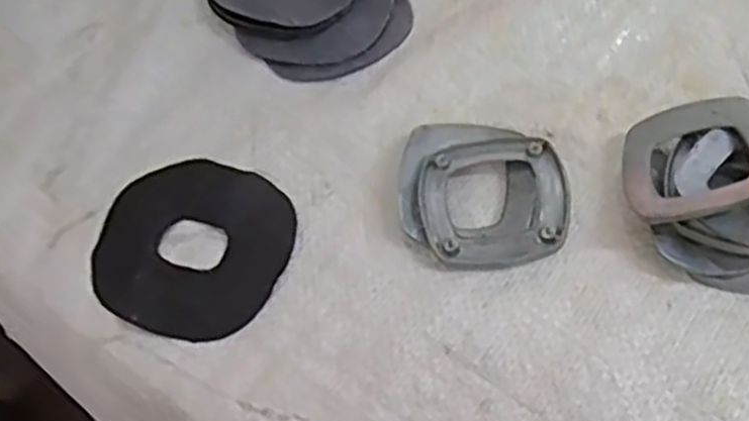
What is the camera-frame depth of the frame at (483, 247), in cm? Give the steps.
Edge pixels: (399, 196), (569, 196)
Actual size across the line of sight: about 7.3 cm
Apparent size = 569 - 399 = 170 px
Focal length: about 780 px
Depth = focal length * actual size / apparent size = 780 * 7.3 / 170 = 33.5 cm
